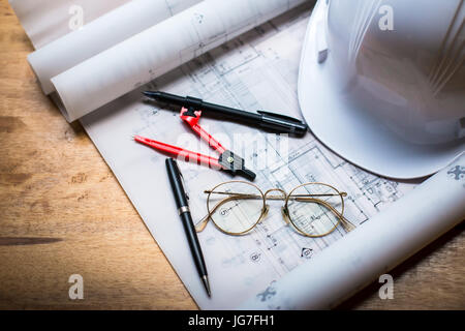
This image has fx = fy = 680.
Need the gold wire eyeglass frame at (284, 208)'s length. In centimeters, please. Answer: approx. 11.8 cm
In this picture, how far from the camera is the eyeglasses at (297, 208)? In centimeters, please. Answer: approx. 59.8 cm
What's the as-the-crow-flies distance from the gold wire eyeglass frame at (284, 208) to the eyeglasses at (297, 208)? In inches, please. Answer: approx. 0.5 in
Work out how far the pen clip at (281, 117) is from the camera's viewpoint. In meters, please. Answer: approx. 0.623 m
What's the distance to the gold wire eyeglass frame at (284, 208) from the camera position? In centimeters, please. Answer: approx. 59.4 cm
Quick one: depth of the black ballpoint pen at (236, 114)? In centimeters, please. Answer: approx. 62.4 cm
